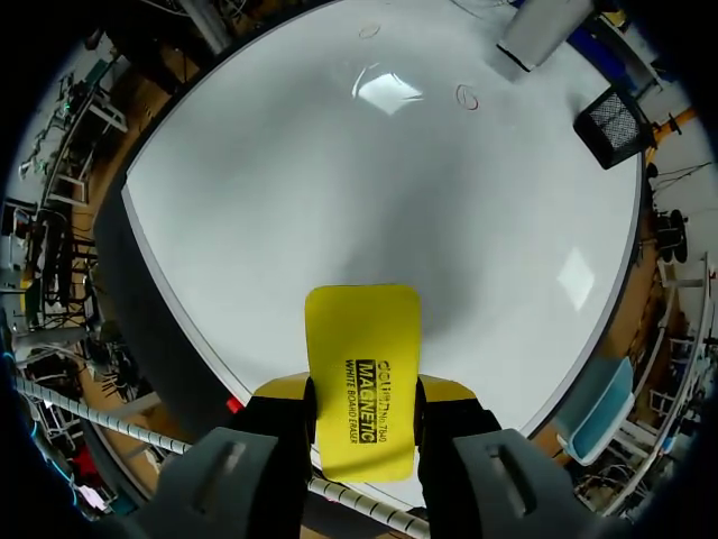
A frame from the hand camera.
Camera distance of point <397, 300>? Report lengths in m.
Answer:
0.091 m
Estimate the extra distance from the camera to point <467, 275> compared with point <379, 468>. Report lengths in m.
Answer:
0.076 m
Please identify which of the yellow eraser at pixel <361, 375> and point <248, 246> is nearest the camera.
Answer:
the yellow eraser at pixel <361, 375>
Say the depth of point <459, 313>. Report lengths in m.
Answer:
0.160 m
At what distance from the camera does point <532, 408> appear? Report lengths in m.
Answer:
0.153 m
